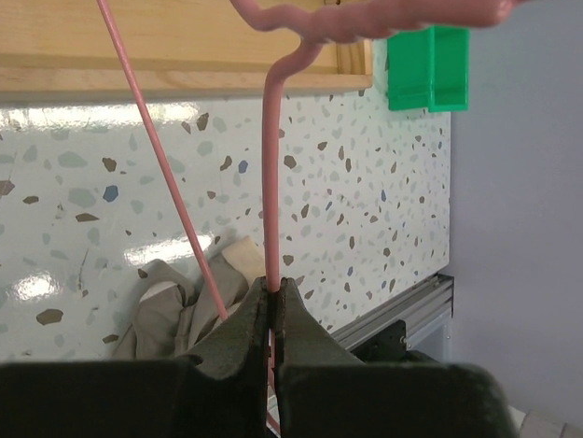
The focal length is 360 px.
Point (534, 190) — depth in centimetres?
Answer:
64.5
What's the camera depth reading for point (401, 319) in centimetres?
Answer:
67.9
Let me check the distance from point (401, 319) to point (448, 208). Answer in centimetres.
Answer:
25.9
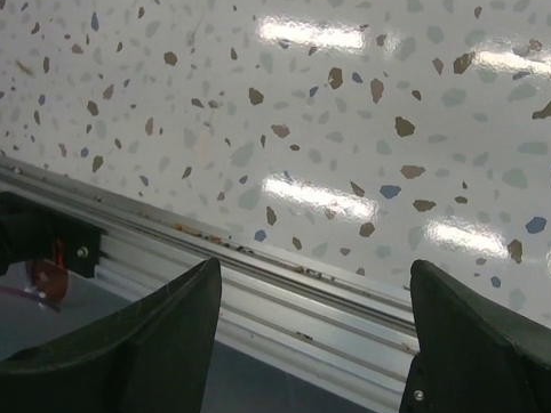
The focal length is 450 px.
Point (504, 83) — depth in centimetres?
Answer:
33.3
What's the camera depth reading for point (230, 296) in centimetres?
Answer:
49.7
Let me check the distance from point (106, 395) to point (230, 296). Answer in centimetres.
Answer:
43.2
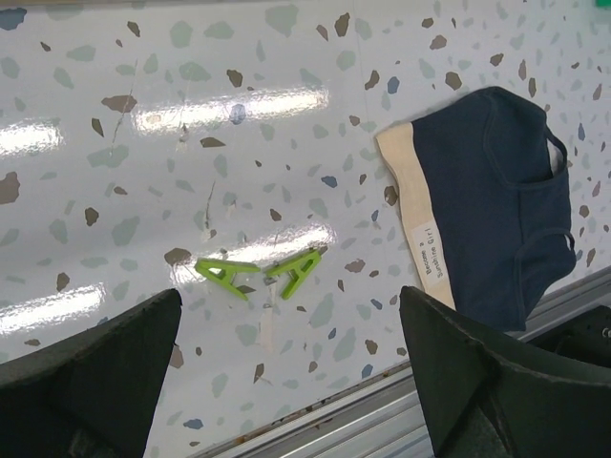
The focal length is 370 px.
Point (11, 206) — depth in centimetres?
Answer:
23.6
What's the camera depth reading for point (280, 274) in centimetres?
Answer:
31.7
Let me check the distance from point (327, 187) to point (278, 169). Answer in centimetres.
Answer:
4.7
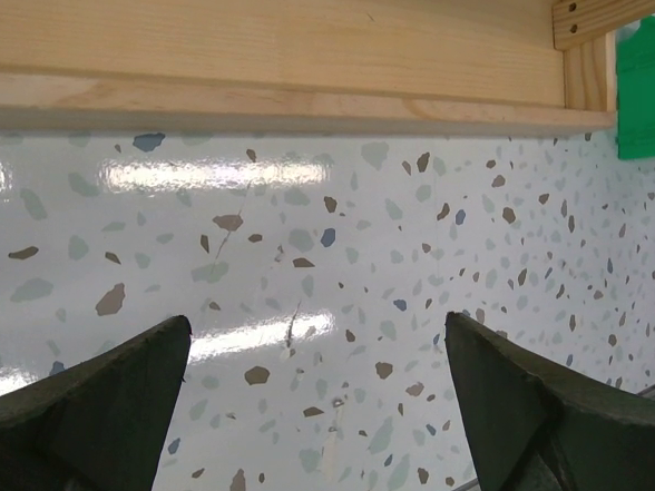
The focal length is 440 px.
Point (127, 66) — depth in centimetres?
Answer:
26.7
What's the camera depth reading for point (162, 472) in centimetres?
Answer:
29.1
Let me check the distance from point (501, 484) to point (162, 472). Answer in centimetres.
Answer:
26.3
